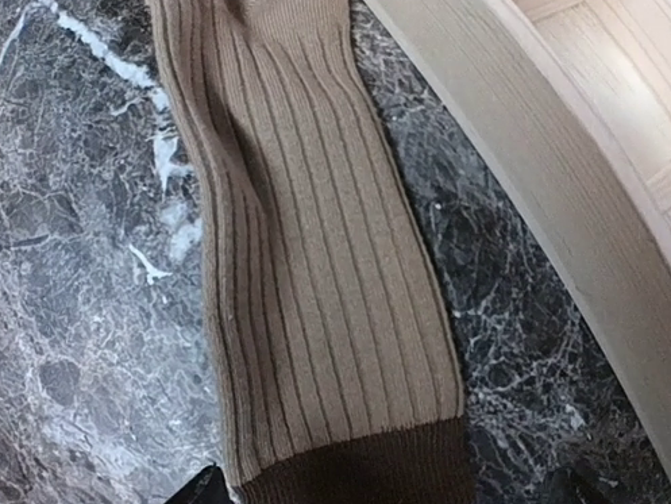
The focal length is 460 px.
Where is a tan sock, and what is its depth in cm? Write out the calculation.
Position in the image: (327, 329)
Endpoints: (204, 243), (404, 197)
Span in pixels = √((404 - 204)² + (243 - 197)²) = 205 px
True span ≈ 5.9 cm
Depth = focal length × true span / span in pixels = 460 × 5.9 / 205 = 13.2 cm
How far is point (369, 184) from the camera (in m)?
0.135
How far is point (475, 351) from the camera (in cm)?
13.5
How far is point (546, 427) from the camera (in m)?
0.134
